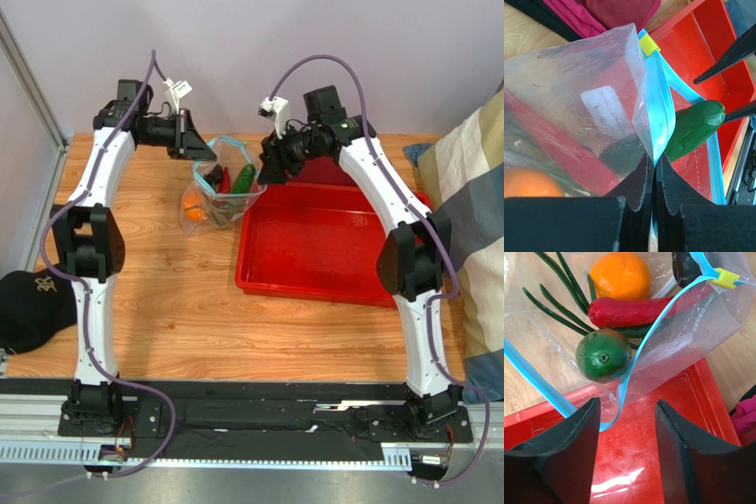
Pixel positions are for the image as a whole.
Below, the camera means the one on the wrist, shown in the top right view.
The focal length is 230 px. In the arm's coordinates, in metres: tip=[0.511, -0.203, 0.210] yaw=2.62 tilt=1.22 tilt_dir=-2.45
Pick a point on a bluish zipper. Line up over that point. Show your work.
Bluish zipper: pixel (660, 110)
Spot straight below the gripper: (548, 164)
Gap right in the image ≈ -0.010 m, ignoring height (the point only appears right of the landing spot because of the viewpoint)
Gap up in the image ≈ 0.026 m
Image right, in the arm's axes = (cos(yaw), sin(yaw)) = (cos(2.62), sin(2.62)) = (-0.867, 0.498)
Image up, in the arm's axes = (-sin(yaw), cos(yaw)) = (-0.498, -0.867)
Move = gap right × image right + gap up × image up = -0.010 × (-0.867, 0.498) + 0.026 × (-0.498, -0.867) = (-0.004, -0.028) m
Target = tip + move = (0.511, -0.203) + (-0.004, -0.028) = (0.507, -0.231) m
Distance to move = √((-0.004)² + (-0.028)²) = 0.028 m
Lined up before the move (within 0.02 m)? 0.028 ≥ 0.02, so no
